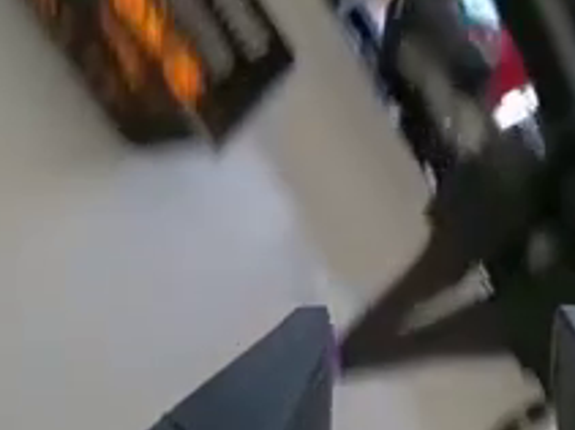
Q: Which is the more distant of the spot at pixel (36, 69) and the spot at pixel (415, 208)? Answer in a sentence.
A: Given the spot at pixel (36, 69) and the spot at pixel (415, 208), the farther one from the lens is the spot at pixel (415, 208).
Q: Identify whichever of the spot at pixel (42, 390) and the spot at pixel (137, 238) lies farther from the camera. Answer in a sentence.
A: Of the two, the spot at pixel (42, 390) and the spot at pixel (137, 238), the farther is the spot at pixel (137, 238).
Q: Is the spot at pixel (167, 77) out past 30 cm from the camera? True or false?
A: true
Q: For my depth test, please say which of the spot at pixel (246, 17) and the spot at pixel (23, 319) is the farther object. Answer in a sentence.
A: Of the spot at pixel (246, 17) and the spot at pixel (23, 319), the more remote from the camera is the spot at pixel (246, 17).
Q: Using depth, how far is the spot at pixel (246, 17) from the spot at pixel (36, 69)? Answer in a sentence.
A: distance from the spot at pixel (246, 17) to the spot at pixel (36, 69) is roughly 12.2 cm
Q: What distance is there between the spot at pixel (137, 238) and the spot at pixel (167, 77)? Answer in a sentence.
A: The segment joining the spot at pixel (137, 238) and the spot at pixel (167, 77) has a length of 7.7 cm.
